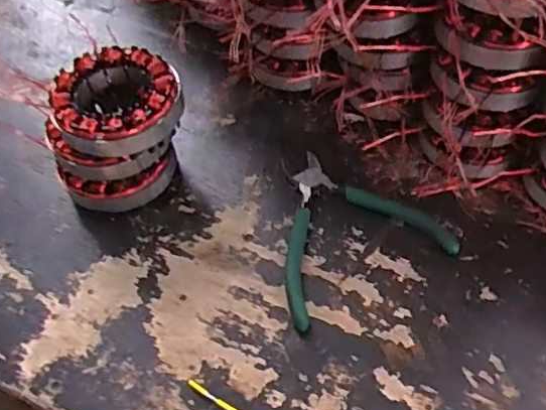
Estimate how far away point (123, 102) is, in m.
0.388
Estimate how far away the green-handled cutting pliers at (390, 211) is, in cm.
43.9
